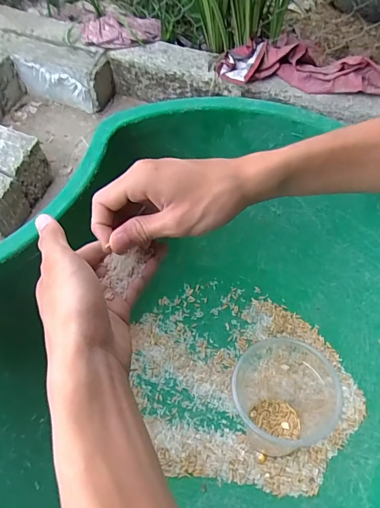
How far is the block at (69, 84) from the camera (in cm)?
131.7
